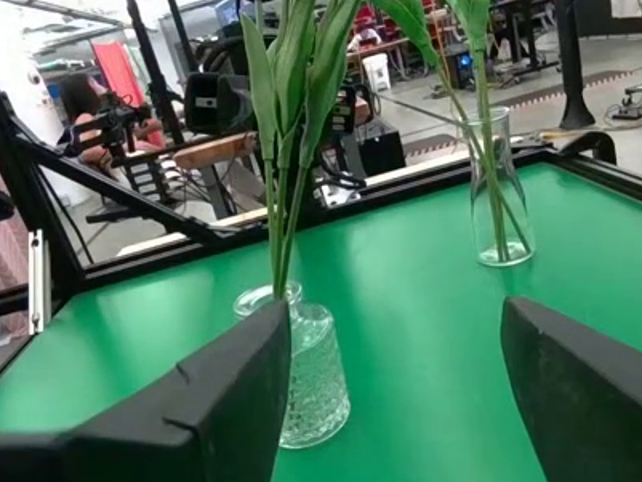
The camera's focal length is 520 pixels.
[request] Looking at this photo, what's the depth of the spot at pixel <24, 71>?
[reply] 504.6 cm
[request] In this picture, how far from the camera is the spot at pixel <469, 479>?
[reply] 28.2 cm
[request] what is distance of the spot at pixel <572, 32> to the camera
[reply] 373.5 cm
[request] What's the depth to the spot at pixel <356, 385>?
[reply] 39.1 cm
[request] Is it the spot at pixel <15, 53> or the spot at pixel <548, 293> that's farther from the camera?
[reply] the spot at pixel <15, 53>
